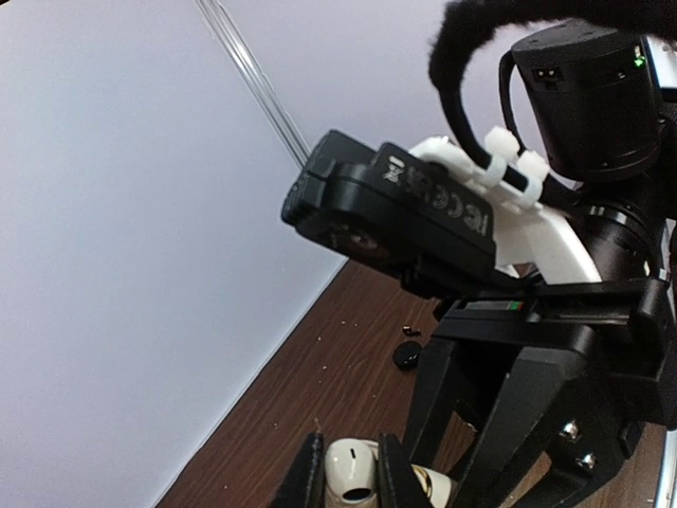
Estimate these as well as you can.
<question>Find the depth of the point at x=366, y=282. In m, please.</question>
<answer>0.786</answer>
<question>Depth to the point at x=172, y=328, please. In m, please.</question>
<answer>0.614</answer>
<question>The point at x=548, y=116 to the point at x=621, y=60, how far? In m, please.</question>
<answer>0.038</answer>
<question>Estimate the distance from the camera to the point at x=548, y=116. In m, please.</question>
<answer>0.117</answer>
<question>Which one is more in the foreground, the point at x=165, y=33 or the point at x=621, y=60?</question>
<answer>point at x=621, y=60</answer>
